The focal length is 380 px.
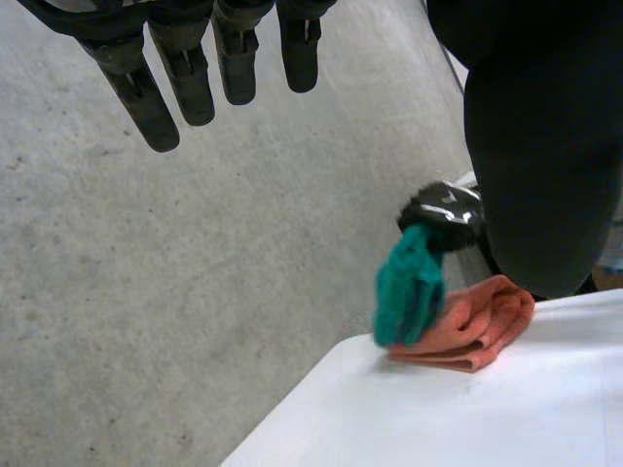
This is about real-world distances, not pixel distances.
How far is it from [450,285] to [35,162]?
53.94 inches

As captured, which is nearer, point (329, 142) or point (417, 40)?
point (329, 142)

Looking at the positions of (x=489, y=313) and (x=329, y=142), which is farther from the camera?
(x=329, y=142)

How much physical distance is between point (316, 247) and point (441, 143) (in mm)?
1227

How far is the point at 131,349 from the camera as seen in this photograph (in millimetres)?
595

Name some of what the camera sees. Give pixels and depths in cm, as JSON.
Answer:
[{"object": "orange towel", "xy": [473, 325], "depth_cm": 56.4}, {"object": "green towel", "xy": [409, 287], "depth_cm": 60.4}]

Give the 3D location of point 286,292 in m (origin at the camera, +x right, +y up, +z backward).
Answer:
(-0.059, -0.126, -0.868)

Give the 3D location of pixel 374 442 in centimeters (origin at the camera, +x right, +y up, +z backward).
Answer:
(8.1, -27.2, -50.1)

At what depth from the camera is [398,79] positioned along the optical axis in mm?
1743

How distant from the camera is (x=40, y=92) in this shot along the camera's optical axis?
610mm

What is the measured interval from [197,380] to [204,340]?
0.231 feet

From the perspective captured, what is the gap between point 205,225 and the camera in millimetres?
765

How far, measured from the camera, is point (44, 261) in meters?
0.55

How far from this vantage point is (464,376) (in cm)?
55.1

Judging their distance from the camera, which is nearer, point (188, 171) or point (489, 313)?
point (489, 313)

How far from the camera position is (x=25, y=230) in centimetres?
54.0

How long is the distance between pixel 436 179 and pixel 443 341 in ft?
4.21

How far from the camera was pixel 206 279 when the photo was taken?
0.73 m
